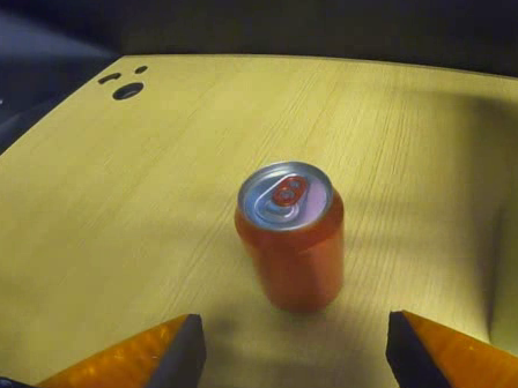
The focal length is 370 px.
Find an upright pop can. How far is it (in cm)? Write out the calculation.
Pixel: (290, 234)
Edges: (239, 237), (342, 237)
Apparent size = 342 − 239 = 103 px
Real size ≈ 5.5 cm
Distance = focal length × real size / apparent size = 370 × 5.5 / 103 = 19.8 cm
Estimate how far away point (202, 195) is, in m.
0.361
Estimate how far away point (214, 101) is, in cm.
50.3
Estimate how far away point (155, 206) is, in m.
0.360
